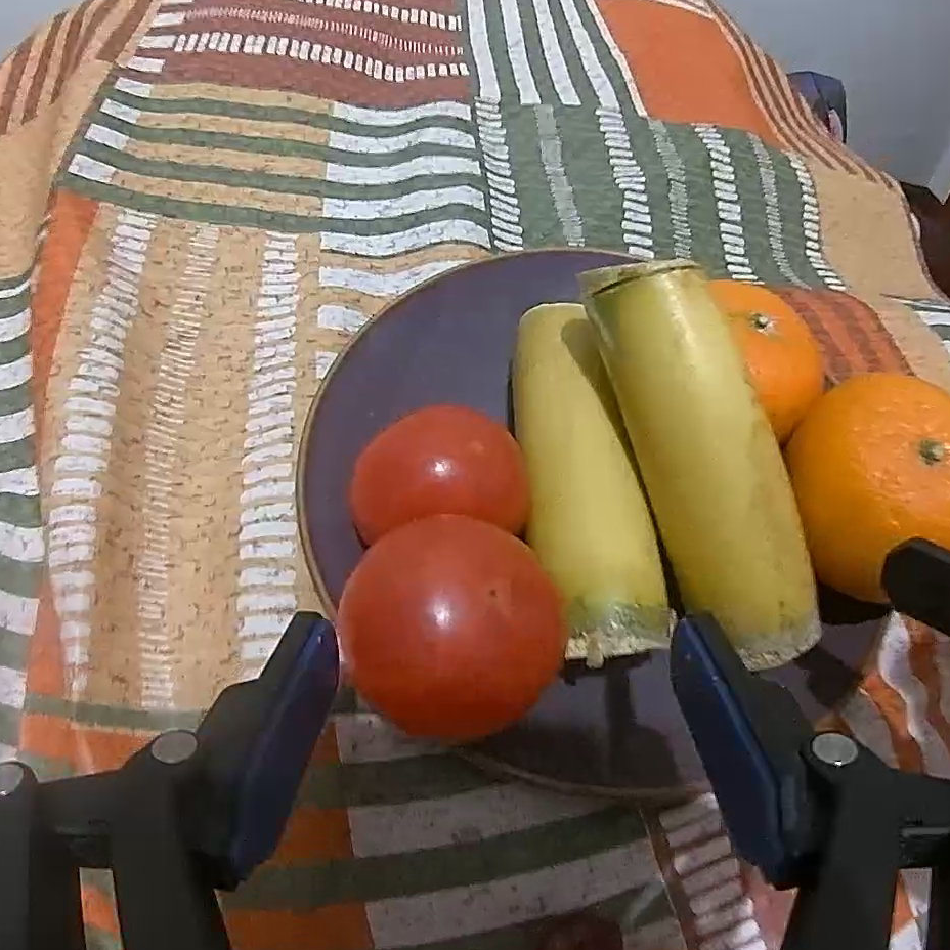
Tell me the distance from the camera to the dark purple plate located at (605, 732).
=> 150 mm
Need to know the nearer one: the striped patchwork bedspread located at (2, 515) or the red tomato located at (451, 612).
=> the red tomato
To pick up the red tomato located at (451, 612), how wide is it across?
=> 46 mm
